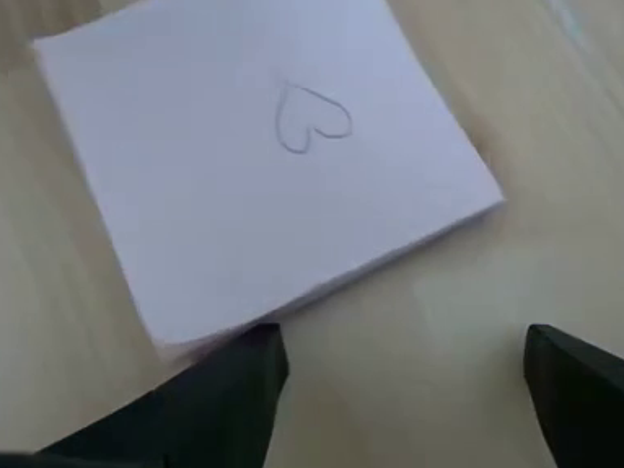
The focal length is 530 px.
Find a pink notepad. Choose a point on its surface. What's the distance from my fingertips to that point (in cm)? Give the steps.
Where the fingertips would meet: pixel (400, 344), depth ≈ 10.9 cm
Pink notepad: pixel (279, 160), depth ≈ 10.6 cm
Ahead = object depth − fingertip depth = 10.6 − 10.9 = -0.3 cm
Right of the fingertips ≈ -2.5 cm
Down from the fingertips ≈ -3.7 cm
Distance = √(ahead² + right² + down²) = √((-0.3)² + (-2.5)² + (-3.7)²) = 4.5 cm
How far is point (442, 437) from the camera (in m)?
0.105
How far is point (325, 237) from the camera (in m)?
0.102
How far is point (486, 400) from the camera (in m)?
0.107
